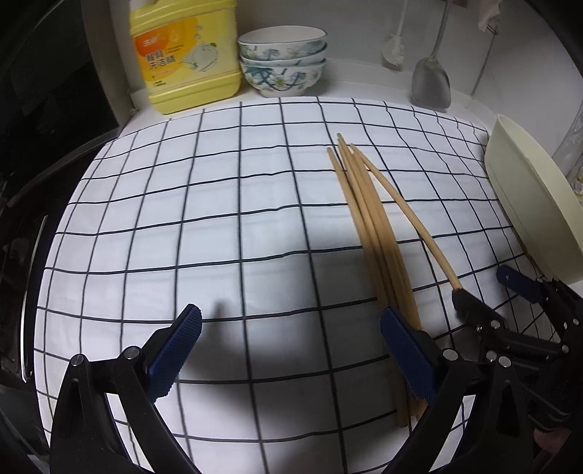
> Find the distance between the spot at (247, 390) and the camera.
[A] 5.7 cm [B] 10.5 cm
[B]
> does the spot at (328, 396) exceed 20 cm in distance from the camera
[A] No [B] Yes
[A]
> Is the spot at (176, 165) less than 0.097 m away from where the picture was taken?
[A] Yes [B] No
[B]
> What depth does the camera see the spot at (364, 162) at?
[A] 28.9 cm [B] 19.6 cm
[B]
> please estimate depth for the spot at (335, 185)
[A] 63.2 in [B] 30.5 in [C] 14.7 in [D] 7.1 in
[D]
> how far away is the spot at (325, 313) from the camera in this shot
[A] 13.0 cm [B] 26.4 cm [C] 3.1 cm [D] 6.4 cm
[A]
